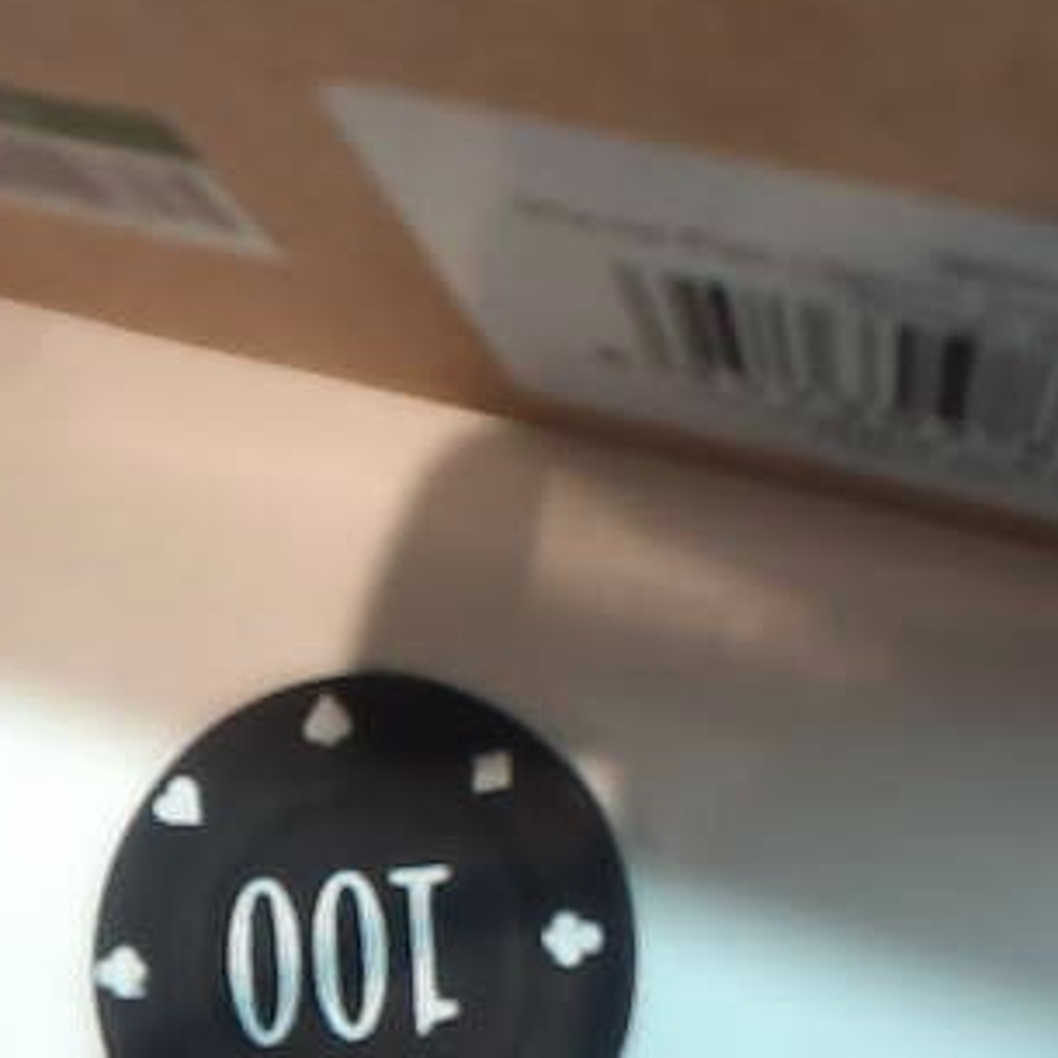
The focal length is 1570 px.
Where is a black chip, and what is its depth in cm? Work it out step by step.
Position in the image: (362, 973)
Edge pixels: (94, 983), (633, 931)
Size in the image = sqrt((633 - 94)^2 + (983 - 931)^2) = 542 px
True size: about 3.9 cm
Distance from the camera = focal length * true size / size in the image = 1570 * 3.9 / 542 = 11.3 cm
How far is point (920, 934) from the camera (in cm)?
10.1
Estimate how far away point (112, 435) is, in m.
0.119
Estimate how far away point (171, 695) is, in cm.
11.5
